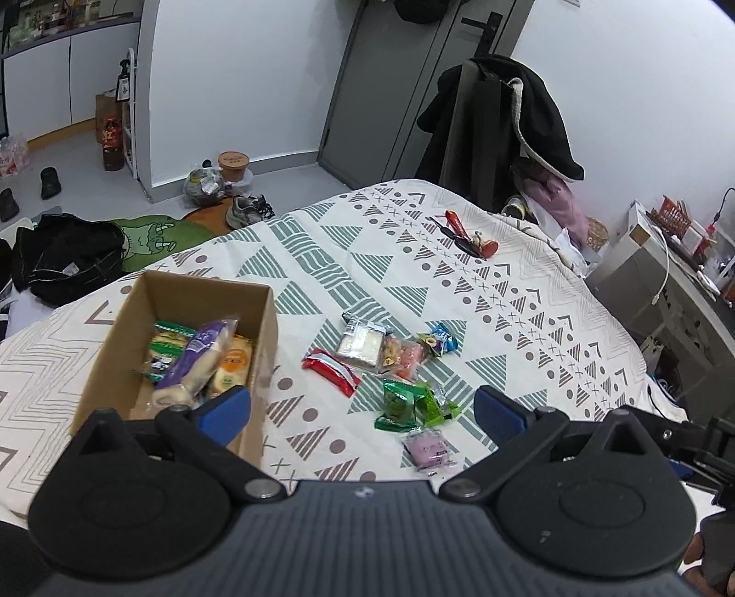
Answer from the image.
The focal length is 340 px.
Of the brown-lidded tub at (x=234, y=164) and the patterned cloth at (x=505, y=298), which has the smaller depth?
The patterned cloth.
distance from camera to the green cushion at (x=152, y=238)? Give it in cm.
The green cushion at (x=152, y=238) sits about 105.5 centimetres away.
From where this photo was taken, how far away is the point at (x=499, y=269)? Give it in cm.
Depth: 62.6 centimetres.
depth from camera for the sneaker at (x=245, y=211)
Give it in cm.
Estimated at 114.0 centimetres.
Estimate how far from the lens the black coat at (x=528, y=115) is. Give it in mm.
Estimated at 703 millimetres.
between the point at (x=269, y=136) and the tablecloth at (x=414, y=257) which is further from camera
It's the point at (x=269, y=136).
